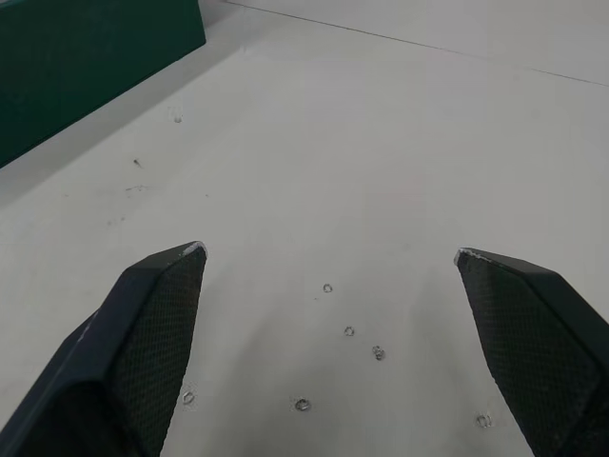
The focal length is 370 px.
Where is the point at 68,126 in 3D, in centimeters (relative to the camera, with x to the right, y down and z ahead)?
(-12.3, -5.4, 19.4)

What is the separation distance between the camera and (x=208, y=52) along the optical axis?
244mm

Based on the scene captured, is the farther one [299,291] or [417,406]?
[299,291]

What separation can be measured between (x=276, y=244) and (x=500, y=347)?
3.32 inches

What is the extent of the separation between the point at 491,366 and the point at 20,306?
14.7 cm

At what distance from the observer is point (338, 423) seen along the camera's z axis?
0.104m

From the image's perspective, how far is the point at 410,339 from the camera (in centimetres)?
11.8

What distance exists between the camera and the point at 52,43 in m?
0.169

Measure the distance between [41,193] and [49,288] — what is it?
5.6cm

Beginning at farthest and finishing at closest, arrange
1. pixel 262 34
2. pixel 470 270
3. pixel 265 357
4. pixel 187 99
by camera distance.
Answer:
pixel 262 34 > pixel 187 99 > pixel 265 357 > pixel 470 270

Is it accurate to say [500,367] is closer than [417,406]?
Yes

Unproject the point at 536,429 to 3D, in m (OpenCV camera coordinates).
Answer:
(0.044, 0.038, 0.069)

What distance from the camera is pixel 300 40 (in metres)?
0.253

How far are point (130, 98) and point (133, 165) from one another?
59mm

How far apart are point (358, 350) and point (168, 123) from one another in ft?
0.498

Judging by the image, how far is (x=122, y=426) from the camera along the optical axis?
0.059m

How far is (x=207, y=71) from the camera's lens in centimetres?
22.9

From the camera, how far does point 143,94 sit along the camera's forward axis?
0.699 feet

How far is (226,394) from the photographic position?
4.24 inches

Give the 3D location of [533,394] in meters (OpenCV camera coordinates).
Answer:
(0.044, 0.032, 0.070)

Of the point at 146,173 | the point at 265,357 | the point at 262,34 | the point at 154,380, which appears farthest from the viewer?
the point at 262,34

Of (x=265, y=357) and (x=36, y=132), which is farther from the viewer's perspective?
(x=36, y=132)
